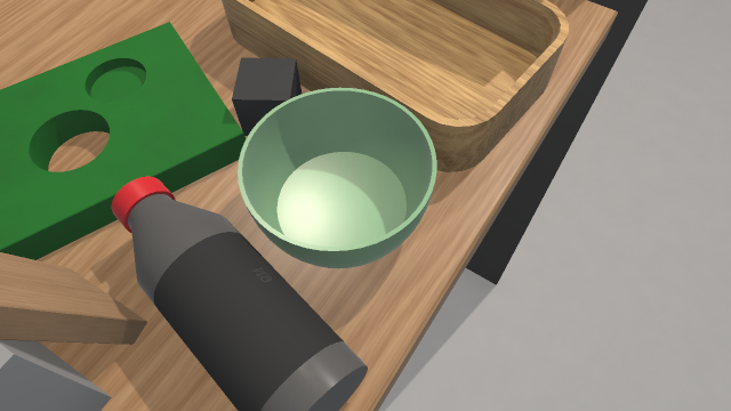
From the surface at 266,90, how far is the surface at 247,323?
0.153 meters

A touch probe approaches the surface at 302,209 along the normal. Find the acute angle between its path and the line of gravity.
0 degrees

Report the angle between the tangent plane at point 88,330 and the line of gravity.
0 degrees

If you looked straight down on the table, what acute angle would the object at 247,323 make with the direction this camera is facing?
42 degrees

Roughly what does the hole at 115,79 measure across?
0.040 meters

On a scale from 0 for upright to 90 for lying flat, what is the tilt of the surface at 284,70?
90 degrees

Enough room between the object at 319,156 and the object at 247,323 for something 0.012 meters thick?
no

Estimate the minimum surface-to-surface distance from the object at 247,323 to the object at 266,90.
0.064 meters

